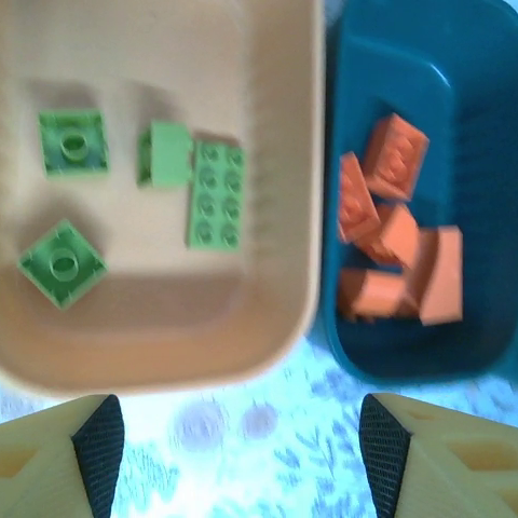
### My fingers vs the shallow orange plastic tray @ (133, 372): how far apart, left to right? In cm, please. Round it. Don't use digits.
left: five centimetres

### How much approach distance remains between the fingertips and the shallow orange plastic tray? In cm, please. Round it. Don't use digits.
nine centimetres

